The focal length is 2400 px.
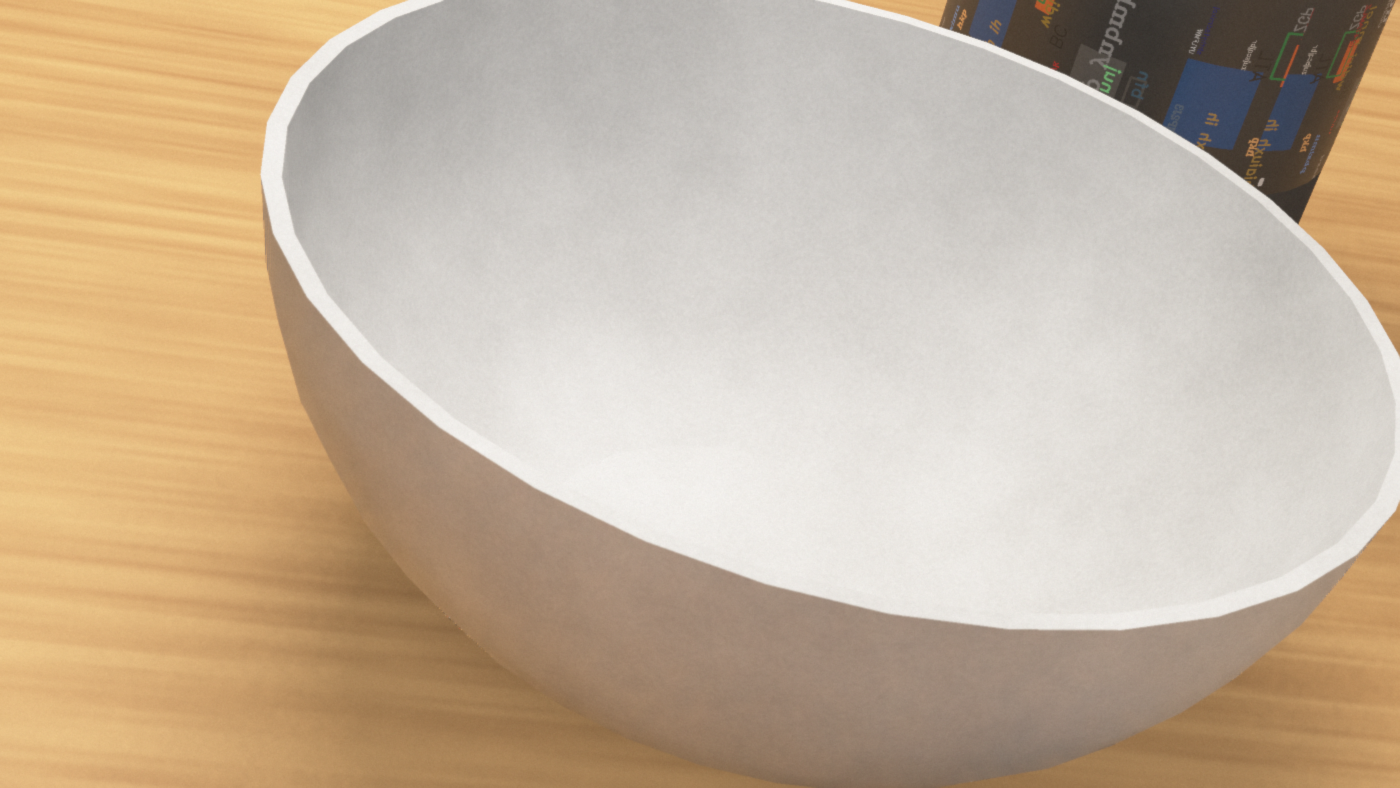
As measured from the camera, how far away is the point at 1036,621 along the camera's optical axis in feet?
0.99

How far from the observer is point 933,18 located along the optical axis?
0.63 metres

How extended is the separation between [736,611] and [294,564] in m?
0.11

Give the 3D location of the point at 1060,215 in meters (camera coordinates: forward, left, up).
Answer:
(0.443, -0.066, 0.033)

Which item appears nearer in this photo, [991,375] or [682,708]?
[682,708]

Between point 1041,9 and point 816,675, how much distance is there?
21.3cm

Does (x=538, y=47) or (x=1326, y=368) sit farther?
(x=538, y=47)

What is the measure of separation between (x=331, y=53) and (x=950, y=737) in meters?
0.15

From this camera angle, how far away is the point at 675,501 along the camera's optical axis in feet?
1.38

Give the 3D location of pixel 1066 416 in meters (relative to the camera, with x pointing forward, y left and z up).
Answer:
(0.435, -0.066, -0.004)

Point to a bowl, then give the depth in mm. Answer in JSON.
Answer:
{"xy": [816, 378], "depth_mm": 449}

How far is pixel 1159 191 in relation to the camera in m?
0.43

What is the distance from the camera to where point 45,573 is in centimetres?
37.3

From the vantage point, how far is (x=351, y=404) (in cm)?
32.2

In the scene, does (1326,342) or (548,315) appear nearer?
(1326,342)

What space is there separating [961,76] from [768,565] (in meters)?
0.10

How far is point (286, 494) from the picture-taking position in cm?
40.3

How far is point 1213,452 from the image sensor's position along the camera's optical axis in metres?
0.41
